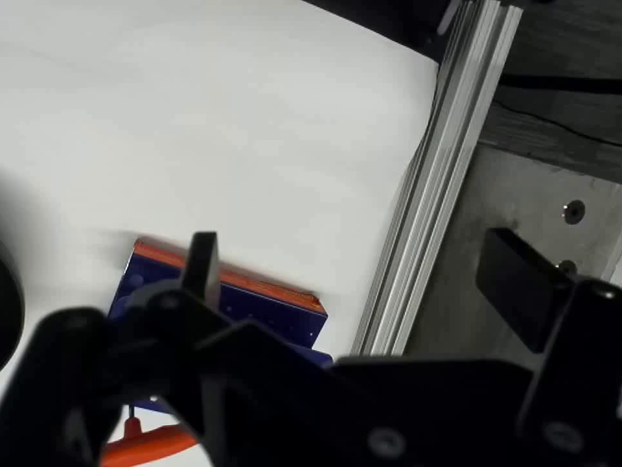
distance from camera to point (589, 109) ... 150cm
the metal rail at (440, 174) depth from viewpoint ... 44cm
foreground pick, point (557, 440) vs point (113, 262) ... point (557, 440)
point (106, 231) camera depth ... 40cm
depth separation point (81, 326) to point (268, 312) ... 33cm
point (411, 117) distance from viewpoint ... 43cm
